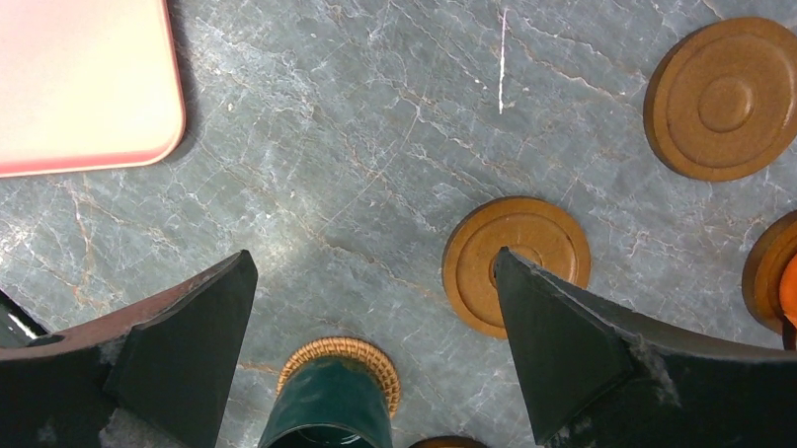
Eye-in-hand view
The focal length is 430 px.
Q: What's the remaining forward stroke to the pink tray at pixel column 74, row 103?
A: Something like 15.7 cm.
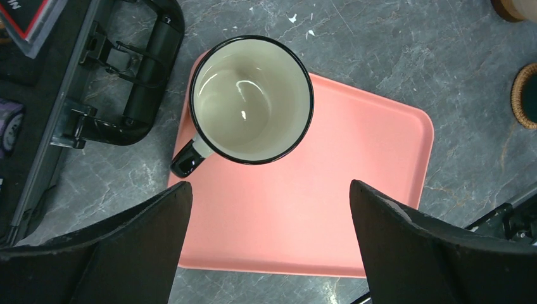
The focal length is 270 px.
Q: What's the remaining forward stroke to the pink tray at pixel column 271, row 226?
A: Something like 5.0 cm.
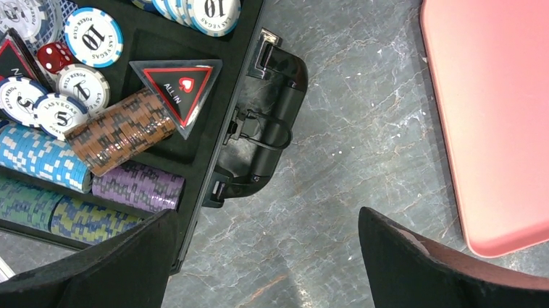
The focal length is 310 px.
Q: What's the remaining forward stroke to the pink tray at pixel column 499, row 43?
A: Something like 19.4 cm.
